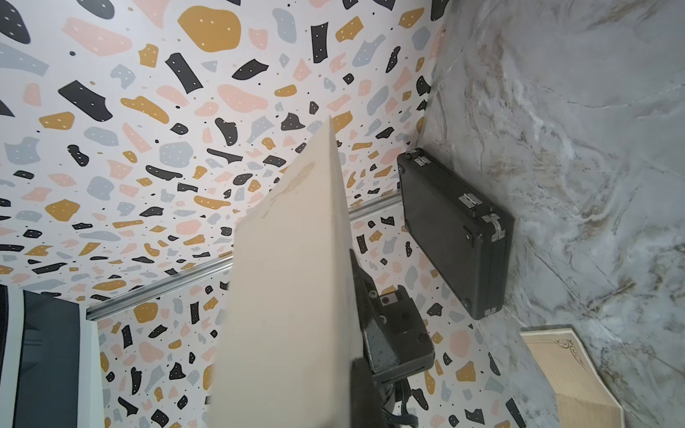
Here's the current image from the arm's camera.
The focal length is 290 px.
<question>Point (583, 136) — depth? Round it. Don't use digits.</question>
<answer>eleven inches</answer>
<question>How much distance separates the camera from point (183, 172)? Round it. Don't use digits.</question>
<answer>twenty-one inches</answer>
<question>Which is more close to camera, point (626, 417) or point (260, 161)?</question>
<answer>point (626, 417)</answer>
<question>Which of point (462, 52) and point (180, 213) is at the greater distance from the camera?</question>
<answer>point (180, 213)</answer>
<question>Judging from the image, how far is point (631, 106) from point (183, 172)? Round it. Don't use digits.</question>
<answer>twenty-four inches</answer>
